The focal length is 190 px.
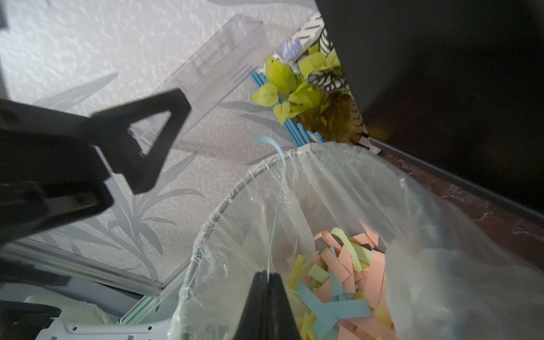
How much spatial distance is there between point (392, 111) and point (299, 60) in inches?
8.99

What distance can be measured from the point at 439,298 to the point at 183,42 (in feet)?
1.714

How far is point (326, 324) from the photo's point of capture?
267 mm

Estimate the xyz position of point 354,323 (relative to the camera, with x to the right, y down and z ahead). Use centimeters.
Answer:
(11.5, 18.4, 24.6)

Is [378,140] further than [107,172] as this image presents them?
Yes

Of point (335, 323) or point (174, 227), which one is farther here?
point (174, 227)

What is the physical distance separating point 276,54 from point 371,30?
255 mm

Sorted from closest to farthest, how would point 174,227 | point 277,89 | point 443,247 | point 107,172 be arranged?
point 443,247 → point 107,172 → point 277,89 → point 174,227

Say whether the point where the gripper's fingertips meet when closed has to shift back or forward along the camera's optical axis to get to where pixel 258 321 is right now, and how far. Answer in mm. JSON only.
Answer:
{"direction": "back", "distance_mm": 32}

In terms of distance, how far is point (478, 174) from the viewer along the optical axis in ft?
0.563

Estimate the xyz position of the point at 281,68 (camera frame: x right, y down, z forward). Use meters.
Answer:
(0.031, -0.191, 0.380)

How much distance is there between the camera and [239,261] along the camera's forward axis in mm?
245

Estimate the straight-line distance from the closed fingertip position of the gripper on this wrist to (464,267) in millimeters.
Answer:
104

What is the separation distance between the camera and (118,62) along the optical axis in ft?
1.278

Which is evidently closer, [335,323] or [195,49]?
[335,323]

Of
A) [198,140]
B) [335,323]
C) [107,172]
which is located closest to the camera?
[107,172]

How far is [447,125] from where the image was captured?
6.38 inches

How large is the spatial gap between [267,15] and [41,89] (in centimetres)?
48.3

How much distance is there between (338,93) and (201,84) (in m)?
0.319

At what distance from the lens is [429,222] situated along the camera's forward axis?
0.118 metres

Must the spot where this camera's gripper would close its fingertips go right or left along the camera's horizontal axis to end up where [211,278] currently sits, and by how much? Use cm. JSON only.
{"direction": "left", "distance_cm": 6.1}

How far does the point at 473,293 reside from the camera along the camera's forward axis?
93 millimetres

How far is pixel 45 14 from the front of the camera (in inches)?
12.95

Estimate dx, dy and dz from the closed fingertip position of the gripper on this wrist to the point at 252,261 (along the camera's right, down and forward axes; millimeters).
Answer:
(-19, 65, 167)

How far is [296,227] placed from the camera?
30.4 centimetres

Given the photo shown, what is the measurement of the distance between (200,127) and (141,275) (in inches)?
19.73

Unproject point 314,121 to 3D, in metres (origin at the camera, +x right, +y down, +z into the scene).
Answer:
(0.119, -0.111, 0.461)
